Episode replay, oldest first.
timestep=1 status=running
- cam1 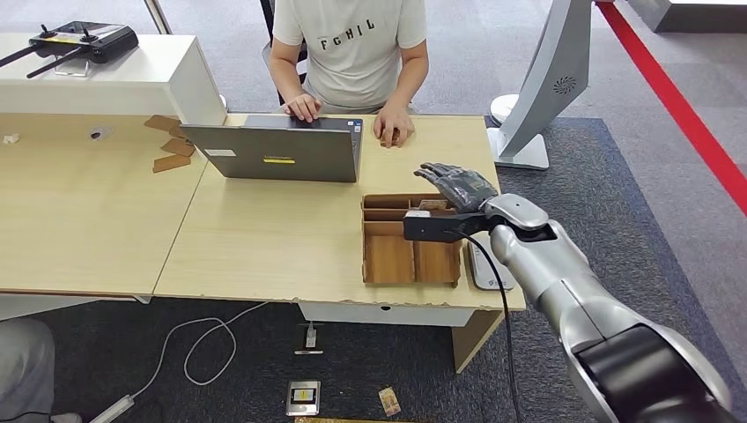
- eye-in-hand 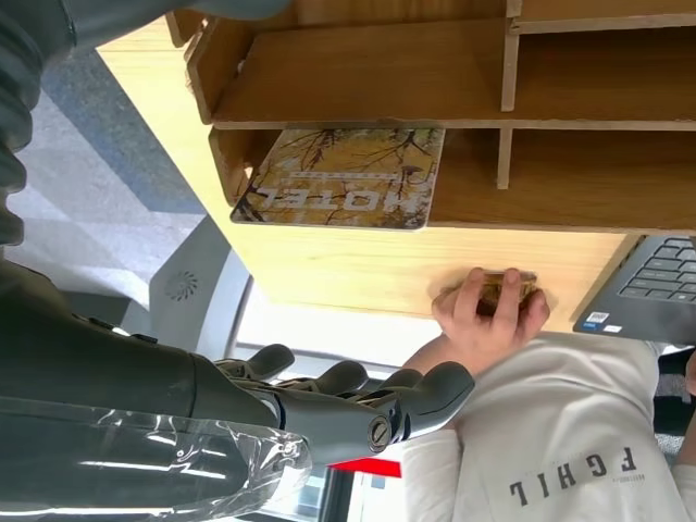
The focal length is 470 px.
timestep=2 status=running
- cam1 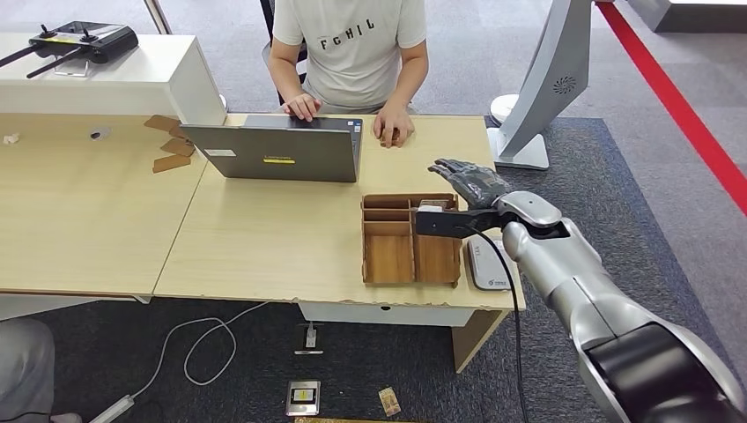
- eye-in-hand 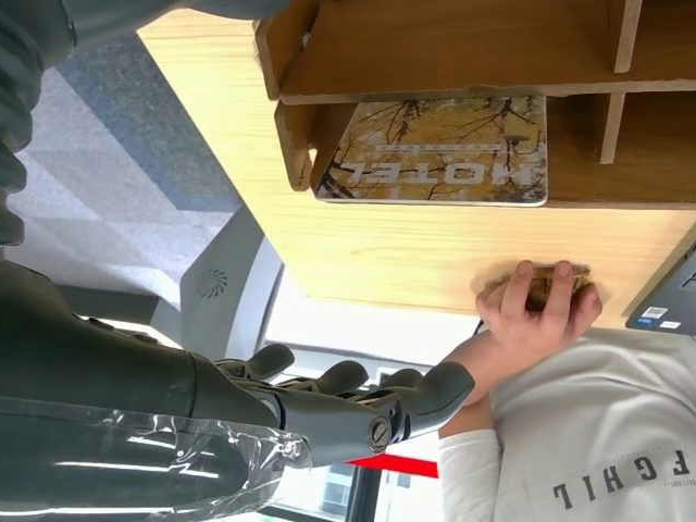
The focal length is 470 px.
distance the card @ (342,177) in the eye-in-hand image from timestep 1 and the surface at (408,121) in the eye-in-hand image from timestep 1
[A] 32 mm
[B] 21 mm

A

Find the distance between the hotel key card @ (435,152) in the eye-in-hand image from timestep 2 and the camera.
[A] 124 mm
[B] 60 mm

A

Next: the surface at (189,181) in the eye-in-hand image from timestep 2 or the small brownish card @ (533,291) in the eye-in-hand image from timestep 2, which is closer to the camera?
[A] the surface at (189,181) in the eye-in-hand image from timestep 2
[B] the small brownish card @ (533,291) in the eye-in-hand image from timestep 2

B

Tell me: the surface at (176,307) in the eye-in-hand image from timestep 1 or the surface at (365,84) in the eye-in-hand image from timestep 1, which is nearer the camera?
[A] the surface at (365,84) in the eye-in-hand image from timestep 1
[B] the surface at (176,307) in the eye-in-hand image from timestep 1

A

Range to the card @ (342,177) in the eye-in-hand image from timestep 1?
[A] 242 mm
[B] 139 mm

B

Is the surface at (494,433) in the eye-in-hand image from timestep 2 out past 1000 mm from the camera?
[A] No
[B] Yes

A

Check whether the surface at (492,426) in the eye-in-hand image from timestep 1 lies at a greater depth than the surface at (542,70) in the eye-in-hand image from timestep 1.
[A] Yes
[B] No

A

